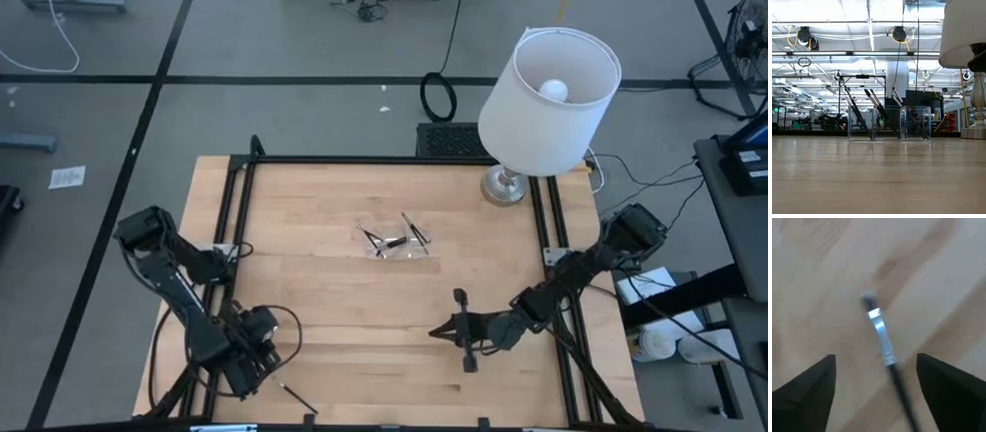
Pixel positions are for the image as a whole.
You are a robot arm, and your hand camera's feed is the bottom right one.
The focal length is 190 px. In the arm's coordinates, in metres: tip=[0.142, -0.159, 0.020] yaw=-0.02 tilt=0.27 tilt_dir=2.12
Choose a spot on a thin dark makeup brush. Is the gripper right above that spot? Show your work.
Thin dark makeup brush: pixel (881, 334)
Spot straight below the gripper: (876, 347)
Gap right in the picture ~ 0.003 m
Gap up in the picture ~ 0.010 m
Picture right, in the arm's axes = (cos(yaw), sin(yaw)) = (cos(-0.02), sin(-0.02)) = (1.000, -0.020)
Picture up, in the arm's axes = (-sin(yaw), cos(yaw)) = (0.020, 1.000)
Move = gap right * picture right + gap up * picture up = 0.003 * (1.000, -0.020) + 0.010 * (0.020, 1.000) = (0.003, 0.010) m
Goal = tip + move = (0.142, -0.159) + (0.003, 0.010) = (0.145, -0.149) m
Distance to move = sqrt(0.003**2 + 0.010**2) = 0.010 m
Lined up (within 0.02 m)? 0.010 < 0.02, so yes
